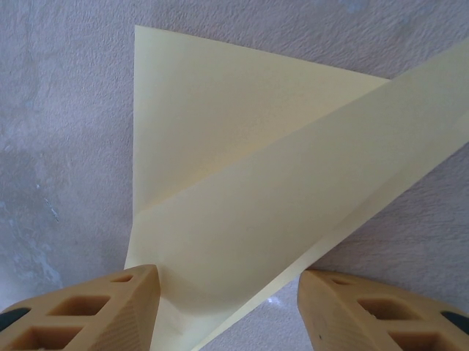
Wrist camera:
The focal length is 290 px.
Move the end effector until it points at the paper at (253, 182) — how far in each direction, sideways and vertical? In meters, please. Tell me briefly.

Adjust 0.005m to the right and 0.034m up.

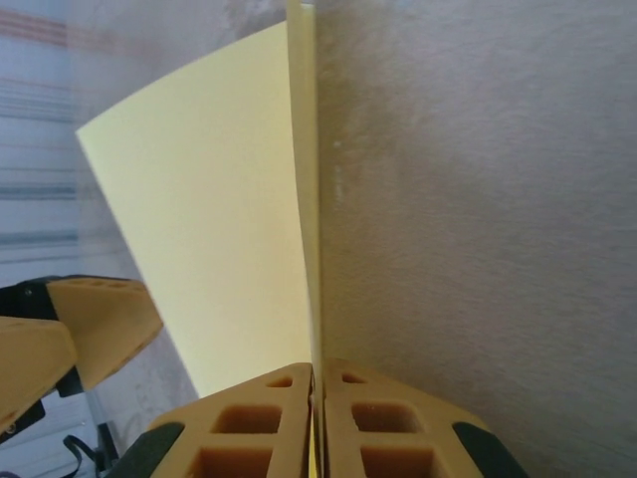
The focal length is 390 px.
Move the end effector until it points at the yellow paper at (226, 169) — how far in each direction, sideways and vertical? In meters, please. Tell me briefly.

Adjust 0.033m to the left and 0.032m up.

